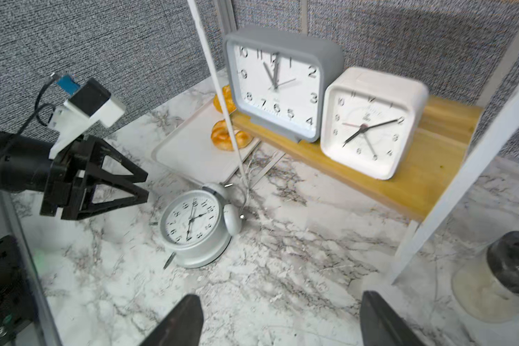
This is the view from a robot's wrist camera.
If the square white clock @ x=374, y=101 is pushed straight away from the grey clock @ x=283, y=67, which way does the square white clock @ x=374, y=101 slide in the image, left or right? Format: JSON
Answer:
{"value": "right"}
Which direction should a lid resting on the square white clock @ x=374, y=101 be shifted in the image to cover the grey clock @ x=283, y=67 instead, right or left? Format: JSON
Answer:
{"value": "left"}
